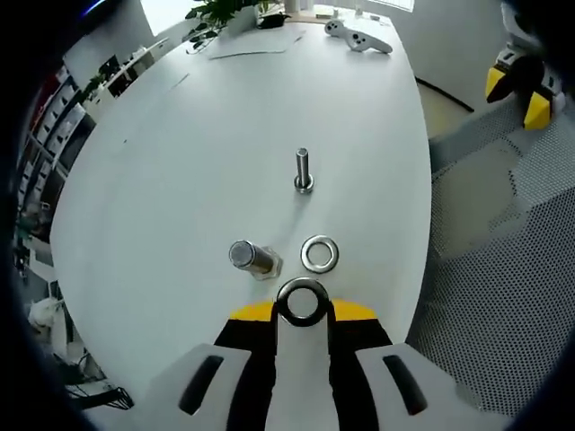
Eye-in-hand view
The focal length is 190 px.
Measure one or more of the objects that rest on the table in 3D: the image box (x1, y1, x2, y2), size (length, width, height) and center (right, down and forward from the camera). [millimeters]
1. large metal bolt: [229, 240, 282, 280]; [27, 24, 69]; [-22, 36, 148] mm

